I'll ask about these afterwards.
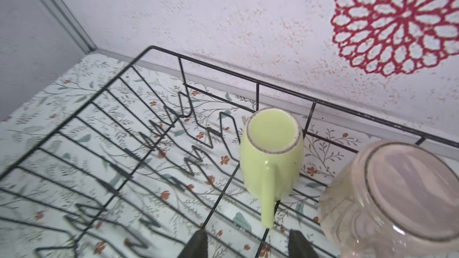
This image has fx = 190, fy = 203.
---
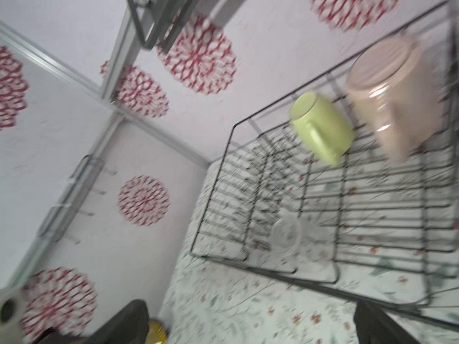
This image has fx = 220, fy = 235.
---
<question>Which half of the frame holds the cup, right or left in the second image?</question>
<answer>right</answer>
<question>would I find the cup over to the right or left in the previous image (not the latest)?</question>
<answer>right</answer>
